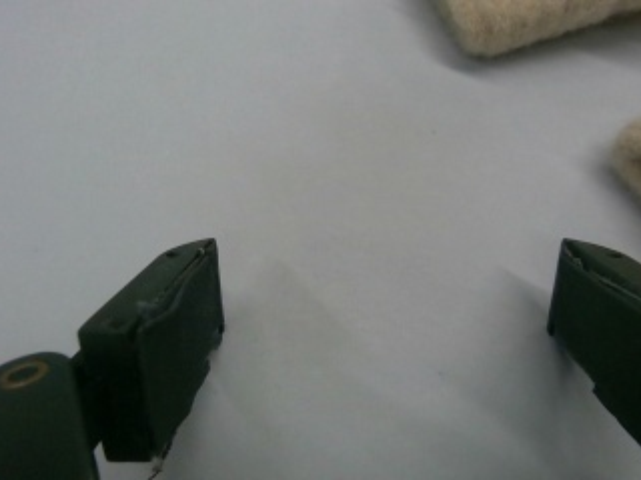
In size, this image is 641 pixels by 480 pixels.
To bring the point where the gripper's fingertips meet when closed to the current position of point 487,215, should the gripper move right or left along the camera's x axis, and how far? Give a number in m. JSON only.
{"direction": "right", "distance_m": 0.029}

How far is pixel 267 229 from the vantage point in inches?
4.64

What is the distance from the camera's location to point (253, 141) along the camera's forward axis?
0.436 feet

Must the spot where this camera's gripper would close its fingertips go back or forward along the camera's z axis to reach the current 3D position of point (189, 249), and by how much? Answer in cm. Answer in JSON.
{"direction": "back", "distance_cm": 2.6}

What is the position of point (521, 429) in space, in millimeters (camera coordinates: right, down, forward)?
(43, 41, 90)

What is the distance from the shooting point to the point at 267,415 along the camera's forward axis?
3.74 inches

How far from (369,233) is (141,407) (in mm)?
70

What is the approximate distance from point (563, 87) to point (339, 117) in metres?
0.076

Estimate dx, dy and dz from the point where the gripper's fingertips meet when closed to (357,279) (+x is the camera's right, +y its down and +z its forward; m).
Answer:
(-0.007, 0.003, -0.002)

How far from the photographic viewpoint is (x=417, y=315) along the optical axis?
0.104 metres

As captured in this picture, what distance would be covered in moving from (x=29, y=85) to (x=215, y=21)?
0.217ft

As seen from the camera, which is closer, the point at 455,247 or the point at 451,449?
the point at 451,449

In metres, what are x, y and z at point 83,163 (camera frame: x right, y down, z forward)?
(-0.069, -0.023, 0.132)

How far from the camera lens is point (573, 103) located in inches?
5.32

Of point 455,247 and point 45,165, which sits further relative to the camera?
point 45,165

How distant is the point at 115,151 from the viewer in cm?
13.4

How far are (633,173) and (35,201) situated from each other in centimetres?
16.4

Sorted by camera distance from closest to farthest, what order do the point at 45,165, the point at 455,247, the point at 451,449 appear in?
the point at 451,449 → the point at 455,247 → the point at 45,165

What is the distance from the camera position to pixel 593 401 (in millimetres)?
92

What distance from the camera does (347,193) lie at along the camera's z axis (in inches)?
4.81

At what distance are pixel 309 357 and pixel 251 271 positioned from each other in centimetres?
2.7

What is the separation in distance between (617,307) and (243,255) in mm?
83

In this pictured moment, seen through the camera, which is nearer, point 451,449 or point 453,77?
point 451,449

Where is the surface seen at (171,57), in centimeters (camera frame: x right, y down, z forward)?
(-5.1, -6.3, 15.4)

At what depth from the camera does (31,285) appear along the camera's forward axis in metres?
0.114

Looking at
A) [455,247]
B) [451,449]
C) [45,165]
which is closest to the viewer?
[451,449]

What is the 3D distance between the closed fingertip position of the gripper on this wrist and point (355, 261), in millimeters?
7
